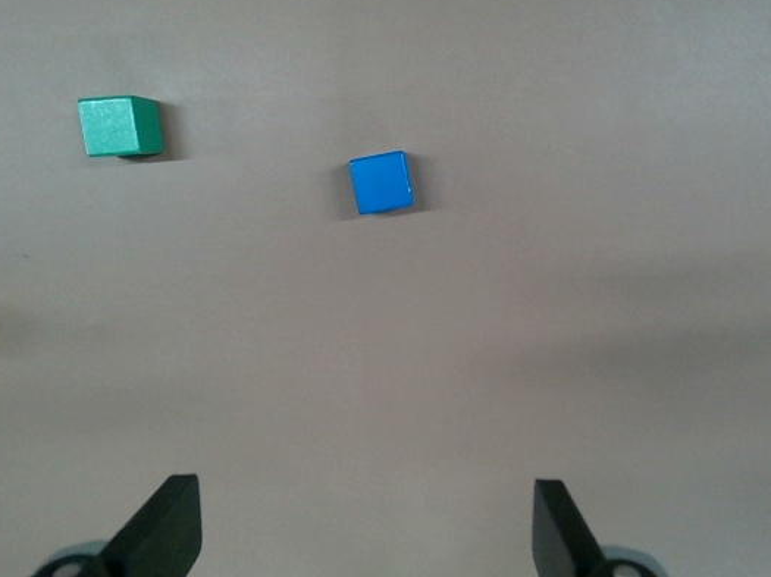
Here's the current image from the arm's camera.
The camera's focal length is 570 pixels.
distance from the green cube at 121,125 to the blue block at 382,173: 233 millimeters
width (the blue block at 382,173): 50 millimeters
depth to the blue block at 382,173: 506 millimeters
